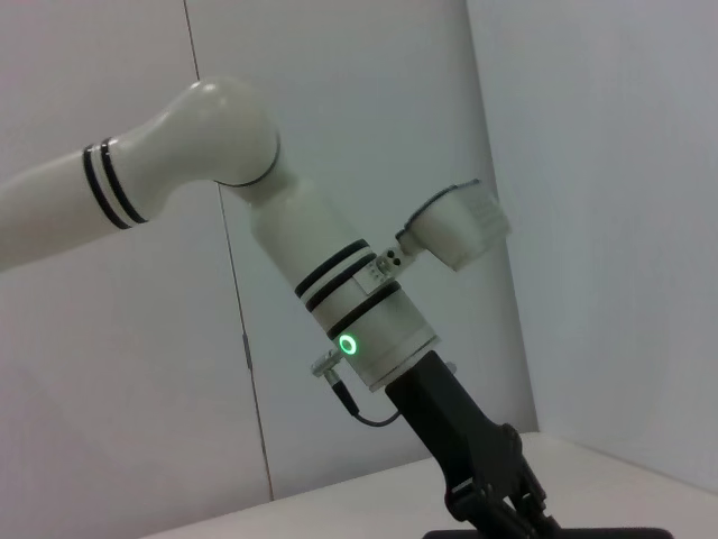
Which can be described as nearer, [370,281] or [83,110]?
[370,281]

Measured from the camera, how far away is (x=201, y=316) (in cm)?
81.2

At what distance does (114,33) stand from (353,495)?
0.603m

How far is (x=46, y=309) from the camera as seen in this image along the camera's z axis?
2.524ft

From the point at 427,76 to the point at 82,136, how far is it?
0.428 meters

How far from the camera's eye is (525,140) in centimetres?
81.8

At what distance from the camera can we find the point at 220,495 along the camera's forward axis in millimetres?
823

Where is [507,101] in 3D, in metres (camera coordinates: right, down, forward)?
(0.174, -0.209, 0.840)

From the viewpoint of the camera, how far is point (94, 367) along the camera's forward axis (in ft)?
2.570

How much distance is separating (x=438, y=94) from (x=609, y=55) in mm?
269

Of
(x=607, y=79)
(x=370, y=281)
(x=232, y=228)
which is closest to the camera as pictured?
(x=370, y=281)

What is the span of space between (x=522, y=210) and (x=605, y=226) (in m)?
0.153

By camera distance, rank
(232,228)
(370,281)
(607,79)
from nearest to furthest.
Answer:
(370,281)
(607,79)
(232,228)

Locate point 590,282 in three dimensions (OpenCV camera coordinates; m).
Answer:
(0.246, 0.012, 0.749)

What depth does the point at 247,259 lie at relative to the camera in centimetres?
82.5

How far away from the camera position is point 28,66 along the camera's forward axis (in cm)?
76.4

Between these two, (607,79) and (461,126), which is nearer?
(607,79)

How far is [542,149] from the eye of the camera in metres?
0.789

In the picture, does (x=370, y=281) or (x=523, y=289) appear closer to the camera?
(x=370, y=281)

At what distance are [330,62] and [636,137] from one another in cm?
38.7

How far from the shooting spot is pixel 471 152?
0.901 meters

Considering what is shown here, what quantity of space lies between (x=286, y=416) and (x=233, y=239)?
8.93 inches

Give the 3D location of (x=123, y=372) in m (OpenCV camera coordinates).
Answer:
(-0.281, 0.117, 0.791)
